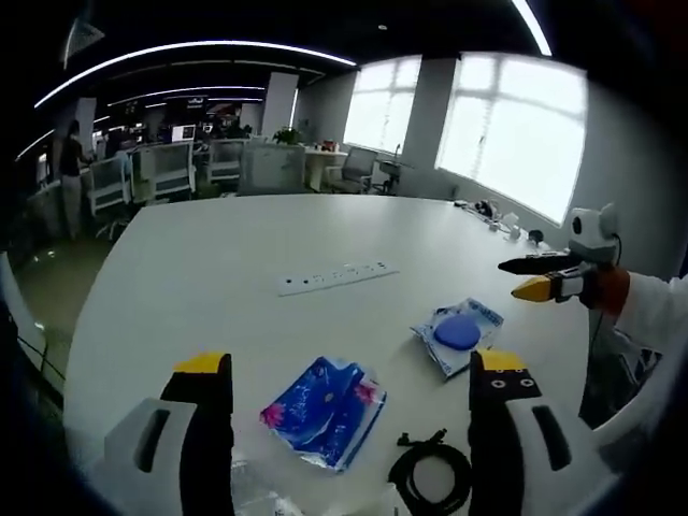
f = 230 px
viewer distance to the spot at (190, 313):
12 inches
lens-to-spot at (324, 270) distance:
19 inches
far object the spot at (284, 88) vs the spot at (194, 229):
the spot at (284, 88)
